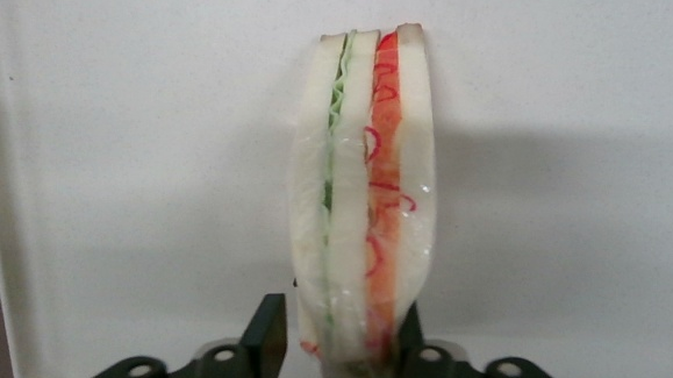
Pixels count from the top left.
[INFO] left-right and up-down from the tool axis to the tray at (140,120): Left by 10.1 cm, up by 6.8 cm.
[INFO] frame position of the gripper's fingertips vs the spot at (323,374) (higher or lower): Higher.
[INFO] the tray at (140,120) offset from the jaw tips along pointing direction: 6.6 cm.
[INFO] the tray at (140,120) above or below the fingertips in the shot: Above.
